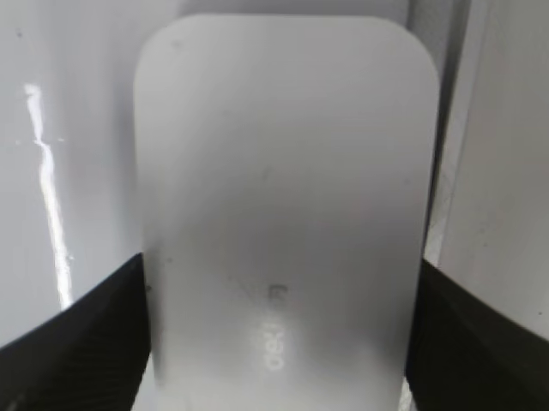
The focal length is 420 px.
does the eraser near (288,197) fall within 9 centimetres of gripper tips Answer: yes
